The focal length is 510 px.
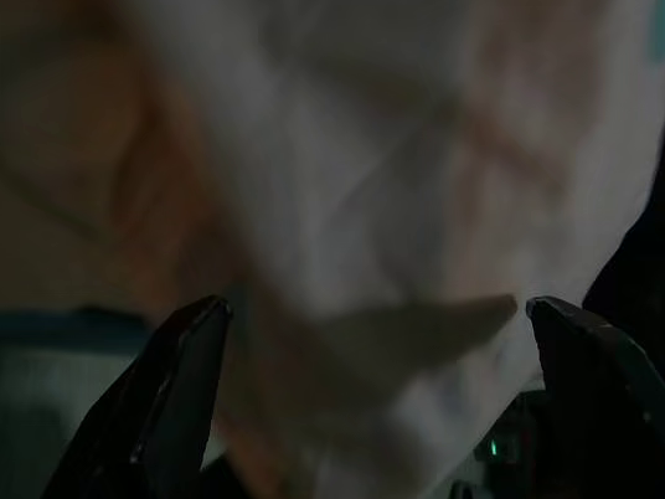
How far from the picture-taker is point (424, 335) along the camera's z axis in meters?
0.106

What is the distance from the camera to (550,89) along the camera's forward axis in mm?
102

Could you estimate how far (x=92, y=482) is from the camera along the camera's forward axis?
0.064 metres

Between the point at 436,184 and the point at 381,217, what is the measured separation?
0.042 feet

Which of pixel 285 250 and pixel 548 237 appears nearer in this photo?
pixel 285 250

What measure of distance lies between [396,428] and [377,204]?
0.051 metres

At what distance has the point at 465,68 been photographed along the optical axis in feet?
0.295

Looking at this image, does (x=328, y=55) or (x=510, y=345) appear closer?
(x=328, y=55)

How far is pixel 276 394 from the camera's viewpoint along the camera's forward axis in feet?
0.356

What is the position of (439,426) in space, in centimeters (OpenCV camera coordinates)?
(2.5, 4.1, 11.5)

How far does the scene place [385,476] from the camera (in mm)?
118

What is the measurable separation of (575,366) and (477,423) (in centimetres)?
3.7

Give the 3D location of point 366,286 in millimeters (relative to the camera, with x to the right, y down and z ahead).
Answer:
(7, 7, 99)

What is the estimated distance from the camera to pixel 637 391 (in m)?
0.074

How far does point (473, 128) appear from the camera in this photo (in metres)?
0.096

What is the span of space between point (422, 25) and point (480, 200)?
36 mm

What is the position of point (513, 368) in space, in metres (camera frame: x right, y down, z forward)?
(0.043, 0.028, 0.120)

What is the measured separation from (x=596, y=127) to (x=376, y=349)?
0.223ft

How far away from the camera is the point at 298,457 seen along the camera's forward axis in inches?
4.60

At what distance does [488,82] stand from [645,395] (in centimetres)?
5.9

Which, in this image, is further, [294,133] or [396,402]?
[396,402]
